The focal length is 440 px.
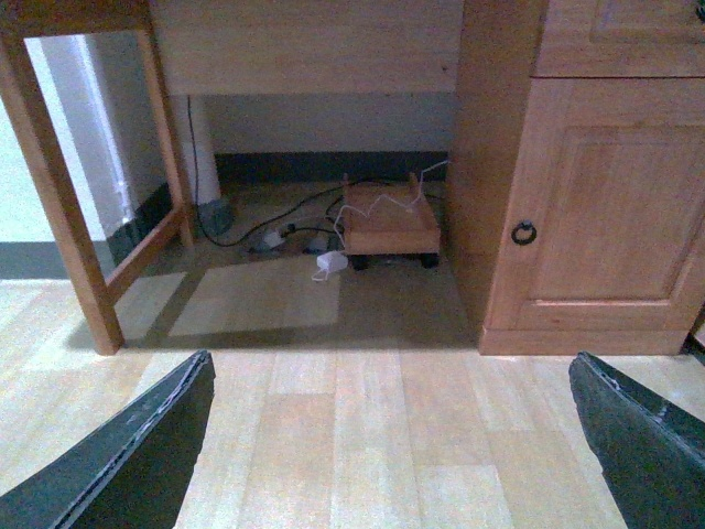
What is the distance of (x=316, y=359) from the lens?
2.944 ft

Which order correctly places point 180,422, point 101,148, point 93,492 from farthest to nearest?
point 101,148
point 180,422
point 93,492

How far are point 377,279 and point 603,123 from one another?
62.4 cm

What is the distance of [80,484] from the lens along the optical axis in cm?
6.2

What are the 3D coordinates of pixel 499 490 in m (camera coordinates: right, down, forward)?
(0.218, 0.329, 0.648)

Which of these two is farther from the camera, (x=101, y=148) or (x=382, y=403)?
(x=101, y=148)

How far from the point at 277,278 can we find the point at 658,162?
0.85 m

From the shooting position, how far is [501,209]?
0.78m

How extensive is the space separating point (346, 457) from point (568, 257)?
520 mm

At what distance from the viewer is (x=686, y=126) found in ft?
2.18

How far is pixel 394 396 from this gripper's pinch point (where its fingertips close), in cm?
74.5

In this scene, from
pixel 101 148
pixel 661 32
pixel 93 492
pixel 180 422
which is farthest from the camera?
pixel 101 148

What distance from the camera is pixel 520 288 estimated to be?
821 millimetres

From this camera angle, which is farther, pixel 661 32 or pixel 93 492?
pixel 661 32

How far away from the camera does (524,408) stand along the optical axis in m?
0.78

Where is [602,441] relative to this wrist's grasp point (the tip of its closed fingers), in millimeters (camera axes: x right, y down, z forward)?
(43, 13, -12)

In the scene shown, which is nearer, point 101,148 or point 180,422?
point 180,422

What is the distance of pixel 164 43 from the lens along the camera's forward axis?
1.05 m

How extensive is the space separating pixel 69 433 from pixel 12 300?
0.54 meters

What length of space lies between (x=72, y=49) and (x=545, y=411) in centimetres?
120.7

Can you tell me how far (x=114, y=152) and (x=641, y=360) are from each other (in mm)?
1264

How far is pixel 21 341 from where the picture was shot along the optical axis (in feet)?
3.13

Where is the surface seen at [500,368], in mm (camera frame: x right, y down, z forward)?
(293, 196, 868)

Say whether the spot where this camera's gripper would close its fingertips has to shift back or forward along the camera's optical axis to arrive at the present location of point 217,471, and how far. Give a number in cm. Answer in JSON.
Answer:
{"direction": "forward", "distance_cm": 58.2}

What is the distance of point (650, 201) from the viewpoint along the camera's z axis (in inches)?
28.65

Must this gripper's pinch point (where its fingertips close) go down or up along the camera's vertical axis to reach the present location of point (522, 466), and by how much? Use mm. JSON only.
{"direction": "down", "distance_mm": 286}

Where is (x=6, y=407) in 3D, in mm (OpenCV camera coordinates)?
(-632, 251, 792)
